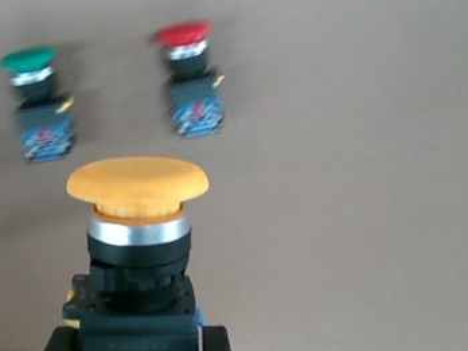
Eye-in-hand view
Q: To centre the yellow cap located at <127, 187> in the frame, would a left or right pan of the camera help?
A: left
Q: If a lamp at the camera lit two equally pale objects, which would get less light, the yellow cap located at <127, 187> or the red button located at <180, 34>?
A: the red button
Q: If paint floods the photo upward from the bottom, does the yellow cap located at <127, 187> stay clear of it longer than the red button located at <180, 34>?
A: no
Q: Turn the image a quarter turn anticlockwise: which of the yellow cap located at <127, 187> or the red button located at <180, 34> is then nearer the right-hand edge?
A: the yellow cap
